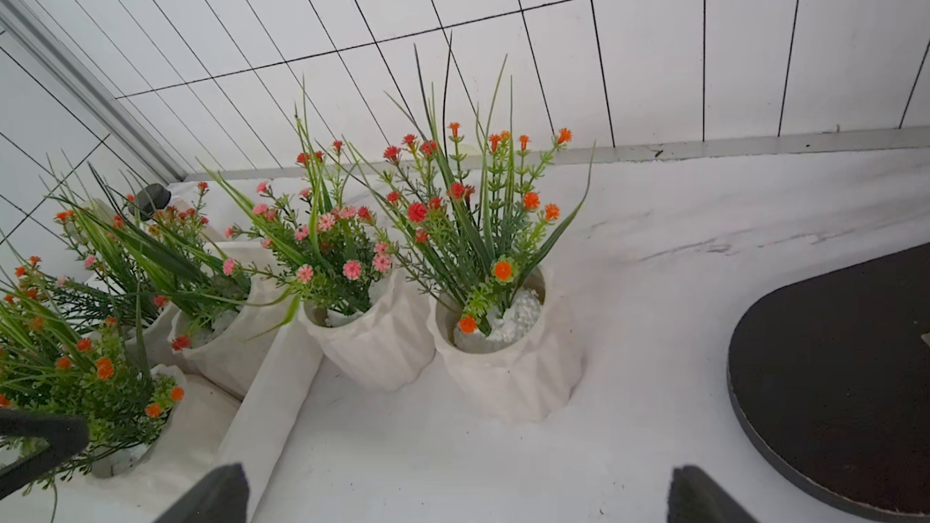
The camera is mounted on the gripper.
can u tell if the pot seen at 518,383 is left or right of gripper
Right
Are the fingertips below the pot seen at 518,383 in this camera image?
Yes
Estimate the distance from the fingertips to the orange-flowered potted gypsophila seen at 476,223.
17.2 centimeters
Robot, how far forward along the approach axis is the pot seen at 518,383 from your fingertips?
14.6 centimeters
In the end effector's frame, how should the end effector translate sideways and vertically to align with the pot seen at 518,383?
3.6 centimeters right; 11.4 centimeters down
